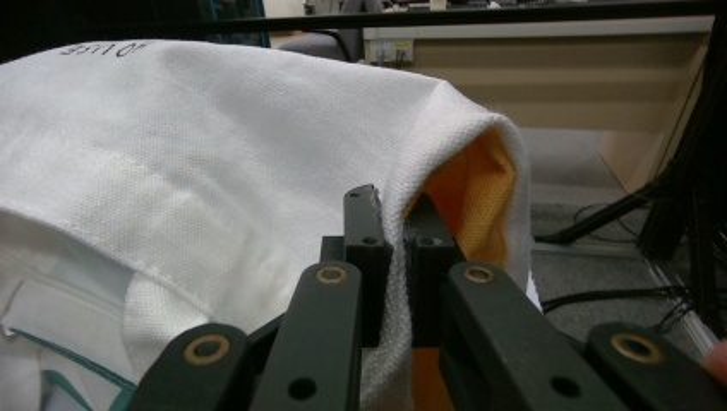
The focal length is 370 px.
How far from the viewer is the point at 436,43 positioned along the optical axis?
1.402 meters

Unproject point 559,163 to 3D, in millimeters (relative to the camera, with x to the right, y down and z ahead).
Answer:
(1029, -218, 1940)

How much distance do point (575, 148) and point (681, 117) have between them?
71.6 cm

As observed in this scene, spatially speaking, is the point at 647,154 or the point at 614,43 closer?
the point at 614,43

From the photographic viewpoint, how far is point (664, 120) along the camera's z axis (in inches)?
55.02

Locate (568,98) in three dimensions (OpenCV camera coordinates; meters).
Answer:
(0.789, -0.410, 1.422)

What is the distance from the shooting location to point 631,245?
4.408 feet

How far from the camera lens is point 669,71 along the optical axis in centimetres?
130.7

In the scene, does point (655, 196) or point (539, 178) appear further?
point (539, 178)

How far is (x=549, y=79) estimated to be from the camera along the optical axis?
1.399 m

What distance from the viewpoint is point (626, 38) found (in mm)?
1280

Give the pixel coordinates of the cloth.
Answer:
[213, 144]

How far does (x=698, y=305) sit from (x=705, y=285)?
0.204 feet

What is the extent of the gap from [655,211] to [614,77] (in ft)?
1.659

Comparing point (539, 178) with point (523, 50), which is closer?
point (523, 50)

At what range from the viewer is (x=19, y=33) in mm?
1343

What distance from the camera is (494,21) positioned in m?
1.044

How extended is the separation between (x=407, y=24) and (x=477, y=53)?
0.440 metres
